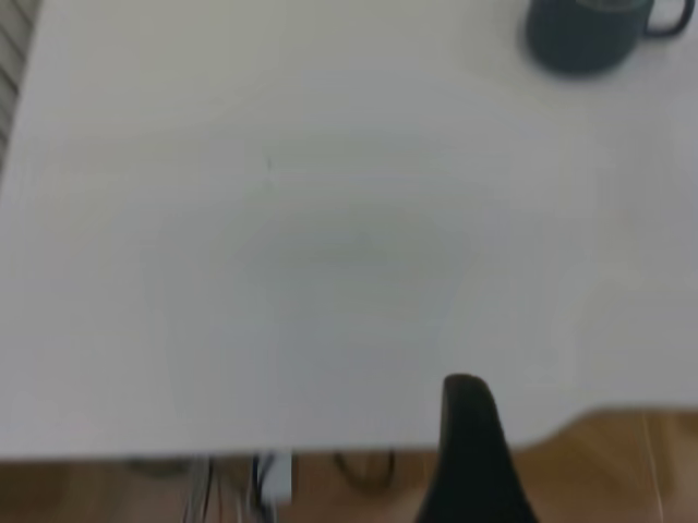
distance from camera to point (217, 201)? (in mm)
541 mm
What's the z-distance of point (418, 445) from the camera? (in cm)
10.0 cm
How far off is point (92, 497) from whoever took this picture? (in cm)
124.7 cm
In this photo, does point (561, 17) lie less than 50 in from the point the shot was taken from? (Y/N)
Y
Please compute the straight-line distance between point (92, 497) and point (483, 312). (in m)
1.028 m
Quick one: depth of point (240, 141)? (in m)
0.563 m
